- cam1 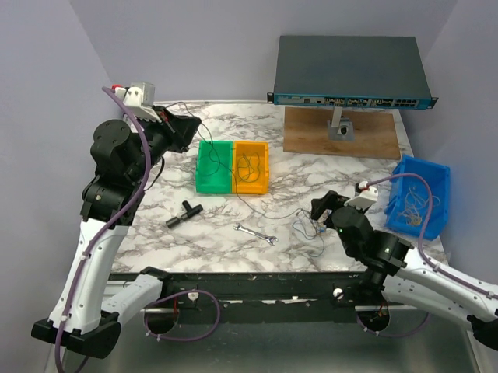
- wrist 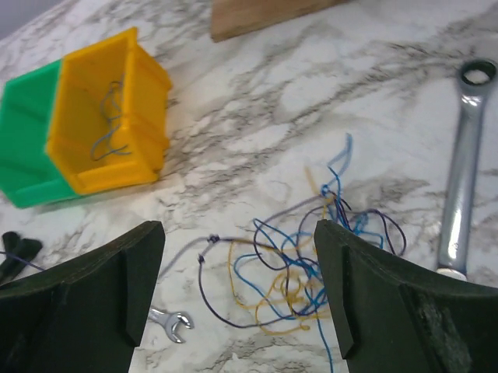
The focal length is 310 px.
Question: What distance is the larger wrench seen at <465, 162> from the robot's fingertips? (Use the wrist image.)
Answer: 8.5 inches away.

